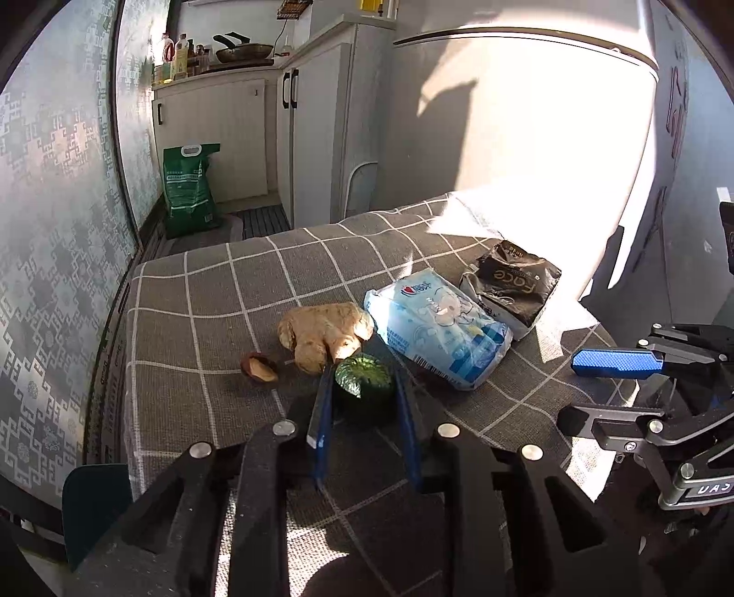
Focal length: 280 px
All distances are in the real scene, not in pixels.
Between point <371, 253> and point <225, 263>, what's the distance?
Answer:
roughly 10.1 cm
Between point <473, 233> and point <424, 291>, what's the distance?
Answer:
roughly 12.2 cm
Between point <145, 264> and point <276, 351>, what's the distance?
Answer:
roughly 12.1 cm
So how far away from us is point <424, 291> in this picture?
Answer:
roughly 15.2 cm
